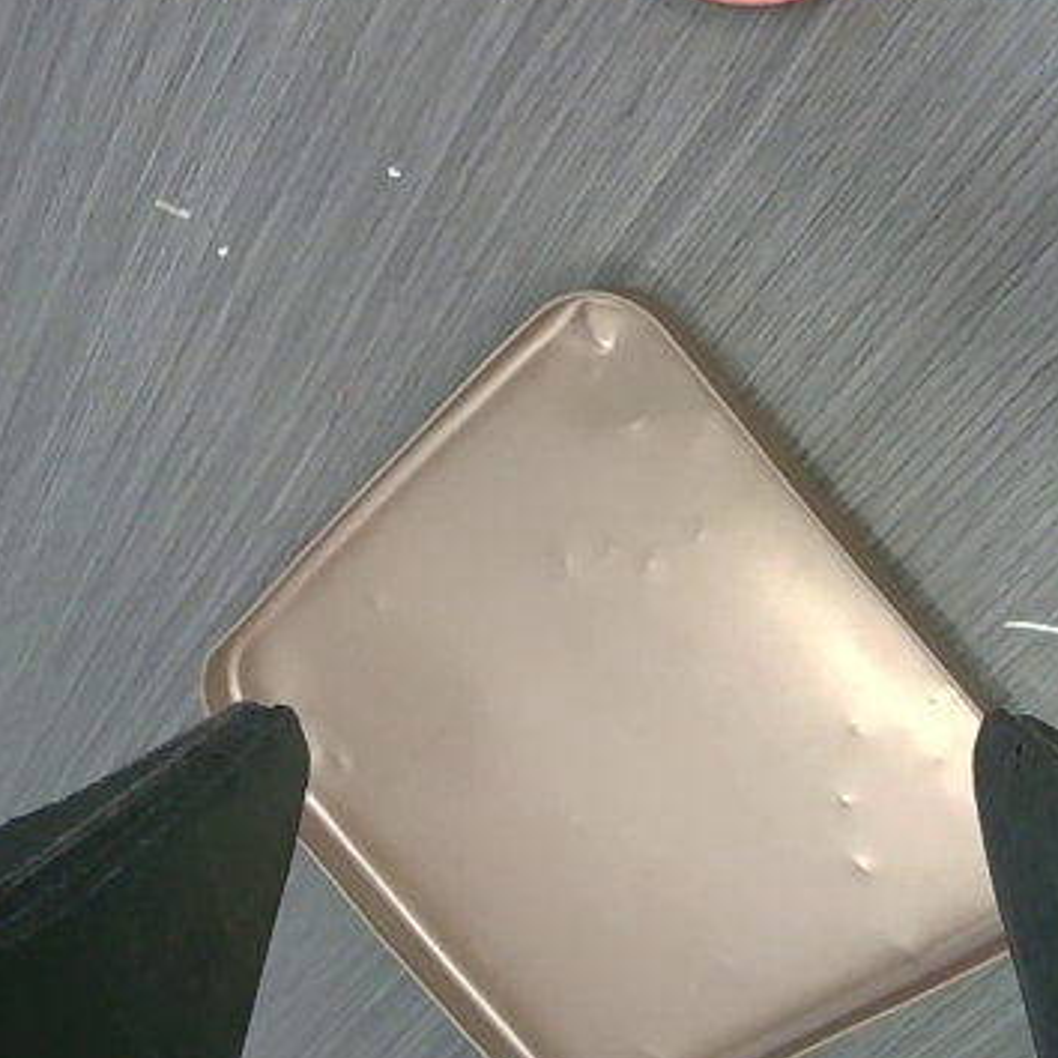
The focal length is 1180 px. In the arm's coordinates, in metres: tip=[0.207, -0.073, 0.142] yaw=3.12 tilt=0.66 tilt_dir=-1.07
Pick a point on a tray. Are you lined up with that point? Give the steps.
Tray: at (644, 772)
Going straight down, the gripper lands at: (849, 498)
Error right in the picture: about -0.049 m
Error up in the picture: about -0.078 m
Picture right, in the arm's axes = (cos(yaw), sin(yaw)) = (cos(3.12), sin(3.12)) = (-1.000, 0.022)
Picture up, in the arm's axes = (-sin(yaw), cos(yaw)) = (-0.022, -1.000)
Move = error right * picture right + error up * picture up = -0.049 * (-1.000, 0.022) + (-0.078) * (-0.022, -1.000) = (0.051, 0.077) m
New position = tip + move = (0.207, -0.073) + (0.051, 0.077) = (0.258, 0.004) m
Length of the move = sqrt(0.051^2 + 0.077^2) = 0.092 m
Lined up (within 0.02 m)? 0.092 >= 0.02, so no
